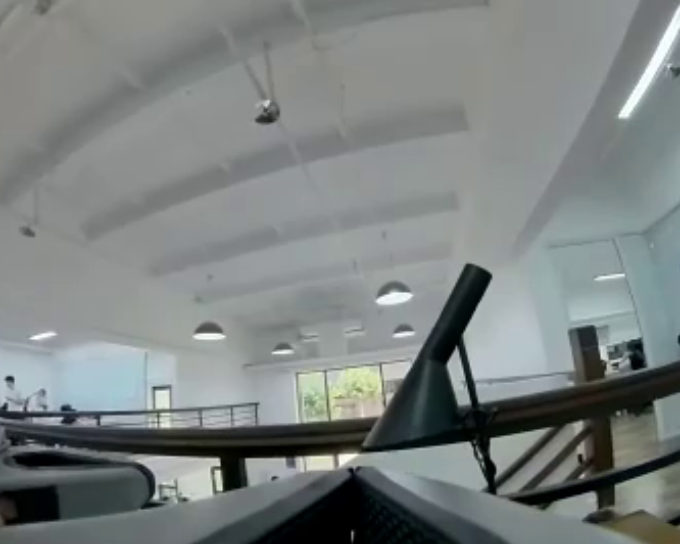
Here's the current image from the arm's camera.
- please estimate depth for pixel <195, 240>
- about 5.20m
- please estimate depth for pixel <595, 363>
- about 1.66m
- please estimate depth for pixel <148, 174>
- about 3.71m
- please estimate depth for pixel <554, 440>
- about 1.62m
- please estimate depth for pixel <480, 412>
- about 0.40m
- please estimate depth for pixel <115, 176>
- about 3.58m
- what depth is pixel <342, 230> at
- about 5.02m
